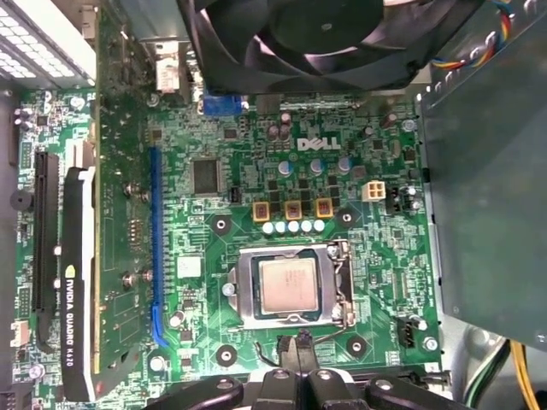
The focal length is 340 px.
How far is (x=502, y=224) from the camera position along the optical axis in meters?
0.155

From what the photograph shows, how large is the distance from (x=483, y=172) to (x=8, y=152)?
0.265 metres

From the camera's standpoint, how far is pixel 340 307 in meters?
0.196

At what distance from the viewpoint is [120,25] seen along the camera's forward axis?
155 mm

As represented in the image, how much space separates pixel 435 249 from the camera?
21.1 cm

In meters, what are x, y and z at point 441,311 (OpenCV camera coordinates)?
(0.105, 0.064, 0.210)

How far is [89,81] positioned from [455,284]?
24.8 cm

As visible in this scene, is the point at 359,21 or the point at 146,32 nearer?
the point at 359,21

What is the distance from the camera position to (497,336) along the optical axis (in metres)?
0.197

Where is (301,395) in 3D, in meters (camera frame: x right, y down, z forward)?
(0.009, 0.062, 0.112)

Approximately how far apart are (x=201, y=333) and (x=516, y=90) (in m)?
0.196

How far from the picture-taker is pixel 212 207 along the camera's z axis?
202mm

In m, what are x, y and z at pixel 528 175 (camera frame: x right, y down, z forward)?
(0.105, -0.014, 0.138)

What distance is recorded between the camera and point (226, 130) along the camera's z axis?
20.7 cm

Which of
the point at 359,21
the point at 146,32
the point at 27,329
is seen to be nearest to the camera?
the point at 359,21

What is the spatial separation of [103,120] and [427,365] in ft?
0.697

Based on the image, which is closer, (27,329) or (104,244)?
(104,244)

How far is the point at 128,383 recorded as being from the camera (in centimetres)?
18.9

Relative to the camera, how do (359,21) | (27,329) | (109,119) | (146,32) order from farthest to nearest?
(27,329), (146,32), (109,119), (359,21)

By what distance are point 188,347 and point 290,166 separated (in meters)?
0.120

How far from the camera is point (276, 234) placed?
0.661ft

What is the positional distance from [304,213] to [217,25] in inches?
4.46

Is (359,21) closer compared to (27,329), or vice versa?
(359,21)
